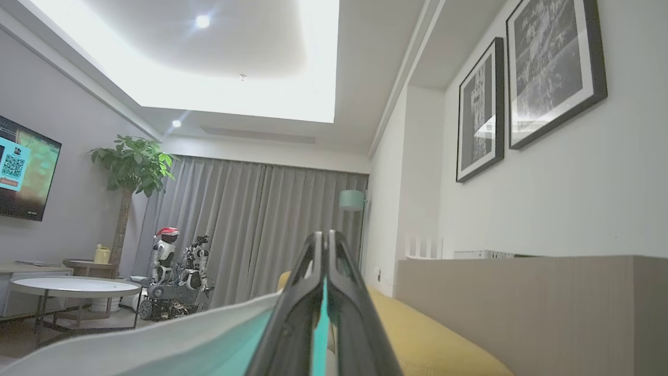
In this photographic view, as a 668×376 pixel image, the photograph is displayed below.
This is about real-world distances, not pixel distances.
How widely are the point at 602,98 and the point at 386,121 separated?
2.229 m

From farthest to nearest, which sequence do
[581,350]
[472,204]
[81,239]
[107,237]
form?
[107,237] → [81,239] → [472,204] → [581,350]

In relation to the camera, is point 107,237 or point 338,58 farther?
point 107,237

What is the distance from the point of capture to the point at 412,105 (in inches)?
87.21

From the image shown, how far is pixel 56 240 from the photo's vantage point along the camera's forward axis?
2.549m

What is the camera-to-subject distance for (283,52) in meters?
2.476

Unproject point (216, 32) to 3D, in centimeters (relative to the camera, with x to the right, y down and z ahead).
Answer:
(-92.1, -121.1, 234.1)

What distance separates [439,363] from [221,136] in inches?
166.26

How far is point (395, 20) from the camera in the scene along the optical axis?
2.031 m

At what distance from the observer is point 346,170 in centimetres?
410.0

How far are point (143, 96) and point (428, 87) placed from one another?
3.120 meters

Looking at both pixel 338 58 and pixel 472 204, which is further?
pixel 338 58

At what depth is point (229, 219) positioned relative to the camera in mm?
3963

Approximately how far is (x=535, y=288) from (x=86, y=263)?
10.865 ft

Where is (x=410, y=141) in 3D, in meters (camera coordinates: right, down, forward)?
(0.543, -0.325, 2.139)

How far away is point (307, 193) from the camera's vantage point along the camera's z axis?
4.075 m

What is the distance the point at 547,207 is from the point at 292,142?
137.20 inches

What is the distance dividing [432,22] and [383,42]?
544 millimetres

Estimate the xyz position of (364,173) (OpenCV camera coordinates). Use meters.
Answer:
(0.418, -0.193, 4.093)

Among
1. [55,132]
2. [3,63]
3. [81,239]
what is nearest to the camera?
[3,63]

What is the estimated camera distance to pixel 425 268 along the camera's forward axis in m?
1.336

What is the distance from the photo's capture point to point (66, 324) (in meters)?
2.145

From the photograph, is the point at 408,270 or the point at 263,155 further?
the point at 263,155
